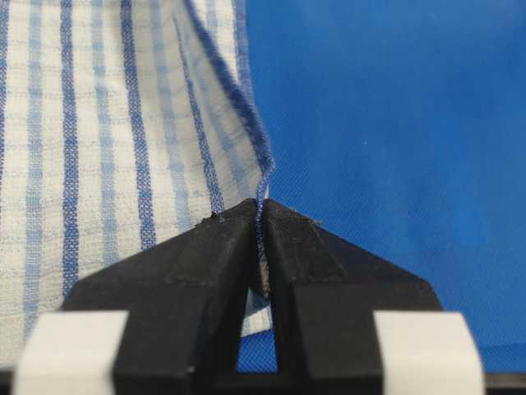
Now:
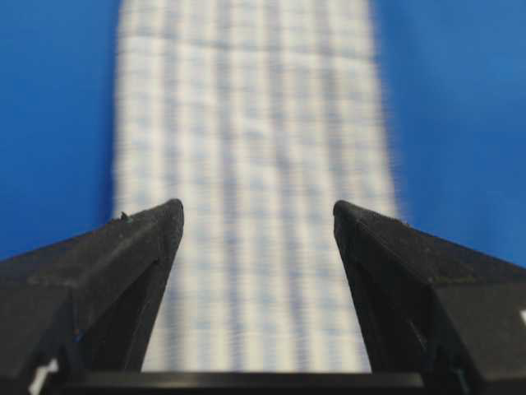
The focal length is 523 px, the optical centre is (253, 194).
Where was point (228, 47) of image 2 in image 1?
[70, 5]
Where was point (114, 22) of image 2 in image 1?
out of view
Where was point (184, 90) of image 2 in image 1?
[21, 50]
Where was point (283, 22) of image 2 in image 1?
out of view
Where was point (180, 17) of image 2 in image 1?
out of view
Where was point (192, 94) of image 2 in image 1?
[30, 53]
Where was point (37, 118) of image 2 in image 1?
out of view
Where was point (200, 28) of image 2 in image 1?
out of view
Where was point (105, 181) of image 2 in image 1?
out of view
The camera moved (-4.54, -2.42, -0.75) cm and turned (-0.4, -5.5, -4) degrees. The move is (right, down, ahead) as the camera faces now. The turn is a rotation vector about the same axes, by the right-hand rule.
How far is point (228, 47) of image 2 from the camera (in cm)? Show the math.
Same point in image 1: (70, 5)
Lens distortion: small
Without the rotation = (70, 5) rotated by (0.4, 5.5, 4) degrees = (137, -4)
Disparity in x = 137 - 228 = -91 px
Pixels from centre = 137 - 253 = -116 px
Depth = (focal length * move right - pixels from centre * move ahead) / disparity = (523 * (-4.54) - (-116) * (-0.75)) / (-91) = (-2374.42 - 87) / (-91) = -2461.42 / (-91) = 27.0 cm
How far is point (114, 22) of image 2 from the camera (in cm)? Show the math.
Same point in image 1: out of view, so can't triangulate
Depth by eye: about 27.0 cm
